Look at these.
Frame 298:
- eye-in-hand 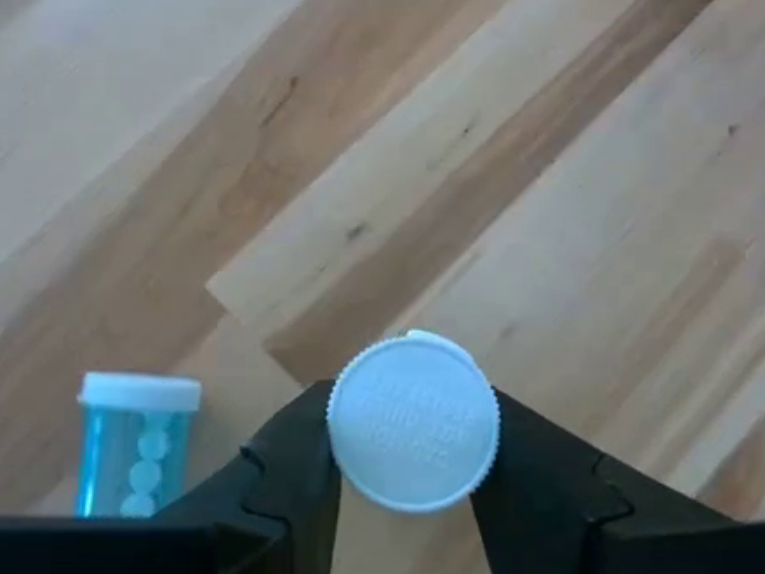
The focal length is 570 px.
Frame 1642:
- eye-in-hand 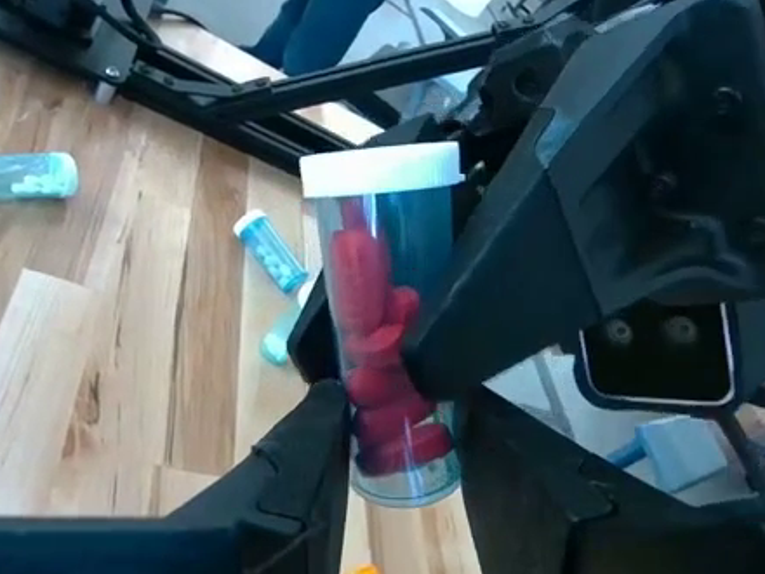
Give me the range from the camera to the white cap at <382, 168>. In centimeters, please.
9.3
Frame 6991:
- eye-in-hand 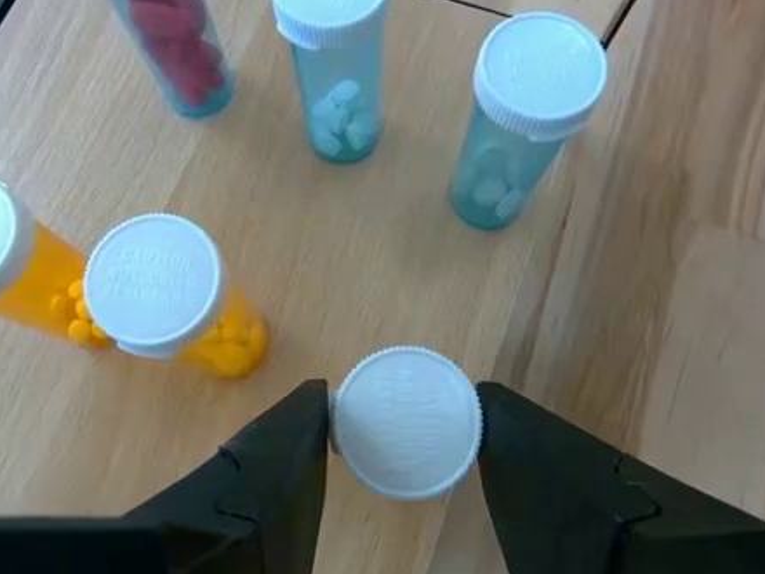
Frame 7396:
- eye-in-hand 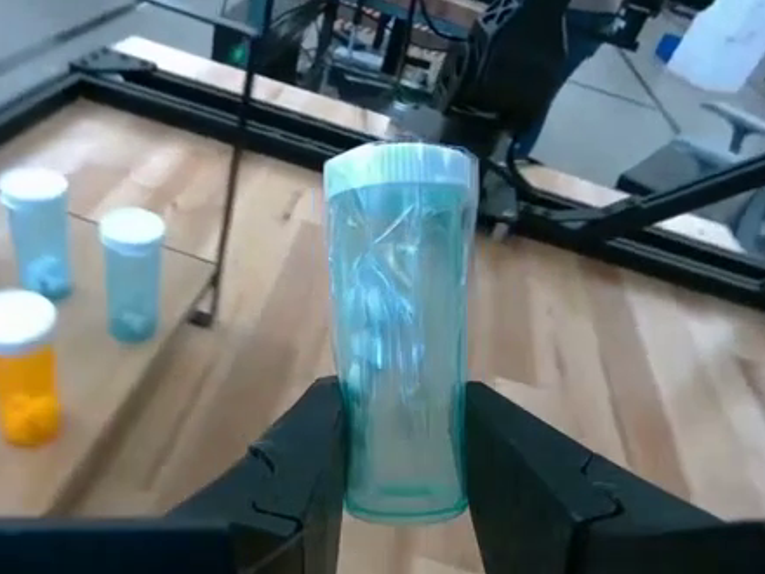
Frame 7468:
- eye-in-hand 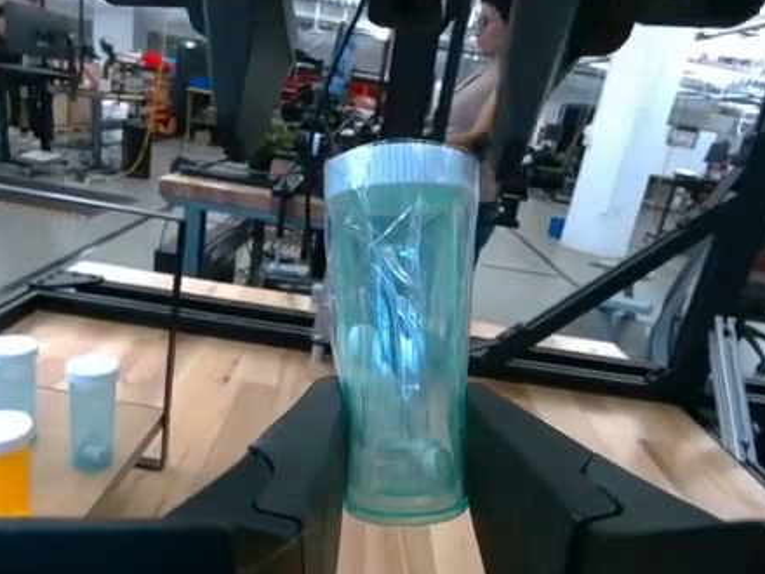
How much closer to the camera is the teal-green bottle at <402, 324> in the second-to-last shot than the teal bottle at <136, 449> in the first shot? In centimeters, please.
4.0
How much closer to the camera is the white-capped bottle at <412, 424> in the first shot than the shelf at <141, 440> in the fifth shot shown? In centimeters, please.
26.6
